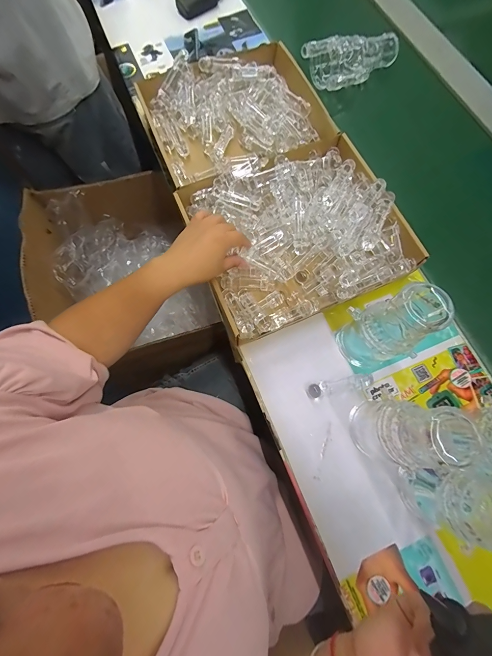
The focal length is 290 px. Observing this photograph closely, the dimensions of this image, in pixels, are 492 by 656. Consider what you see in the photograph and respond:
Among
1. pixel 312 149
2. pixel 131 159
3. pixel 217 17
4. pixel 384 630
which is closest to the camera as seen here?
pixel 384 630

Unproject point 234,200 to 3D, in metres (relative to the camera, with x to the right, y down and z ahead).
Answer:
(-0.019, -0.215, 0.483)

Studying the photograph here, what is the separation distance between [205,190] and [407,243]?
13.23 inches

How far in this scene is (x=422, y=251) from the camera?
431 millimetres

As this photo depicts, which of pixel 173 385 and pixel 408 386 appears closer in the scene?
pixel 408 386

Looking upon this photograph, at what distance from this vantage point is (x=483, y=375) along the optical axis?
429mm

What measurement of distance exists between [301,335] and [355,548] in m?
0.294

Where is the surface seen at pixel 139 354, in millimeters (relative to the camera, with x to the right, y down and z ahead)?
(-210, 53, 568)

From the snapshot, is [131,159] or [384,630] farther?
[131,159]

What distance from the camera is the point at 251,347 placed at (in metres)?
0.455

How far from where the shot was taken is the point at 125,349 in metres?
0.413

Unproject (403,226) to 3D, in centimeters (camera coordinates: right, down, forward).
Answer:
(24.4, -15.6, 44.3)

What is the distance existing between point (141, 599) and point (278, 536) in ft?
0.976

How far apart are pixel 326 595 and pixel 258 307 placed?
48.2cm

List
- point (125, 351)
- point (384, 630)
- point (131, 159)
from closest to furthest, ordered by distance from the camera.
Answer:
point (384, 630) < point (125, 351) < point (131, 159)

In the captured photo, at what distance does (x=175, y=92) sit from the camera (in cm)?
55.4

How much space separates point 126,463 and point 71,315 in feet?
0.717

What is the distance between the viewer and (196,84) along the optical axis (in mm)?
542

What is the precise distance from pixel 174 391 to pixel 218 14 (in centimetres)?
88.2

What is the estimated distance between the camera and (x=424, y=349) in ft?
1.463

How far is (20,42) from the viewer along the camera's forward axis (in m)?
0.520

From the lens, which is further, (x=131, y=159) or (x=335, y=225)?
(x=131, y=159)

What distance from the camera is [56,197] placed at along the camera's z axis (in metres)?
0.665
